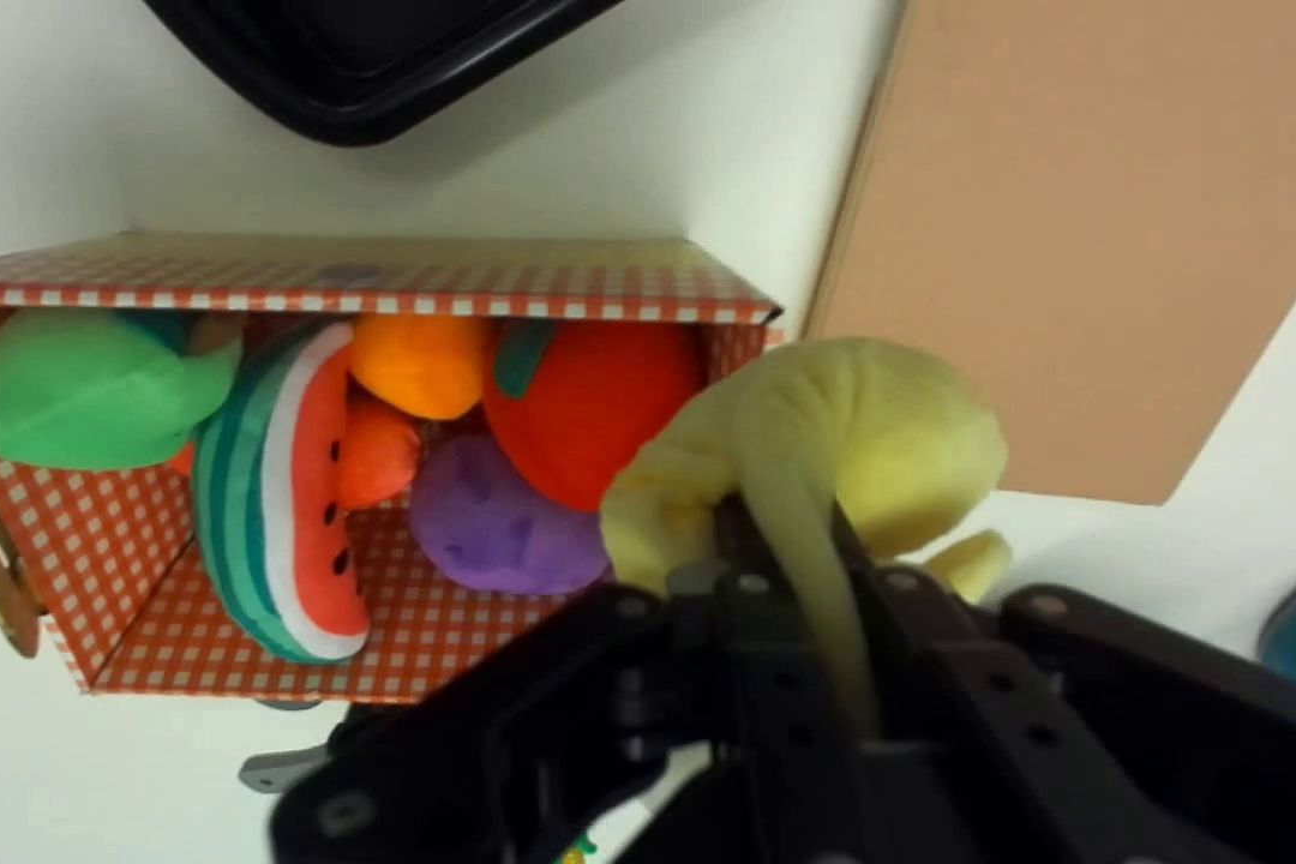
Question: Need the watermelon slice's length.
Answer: 4.6 inches end to end.

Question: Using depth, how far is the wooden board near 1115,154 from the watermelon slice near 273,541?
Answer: Roughly 12.4 inches.

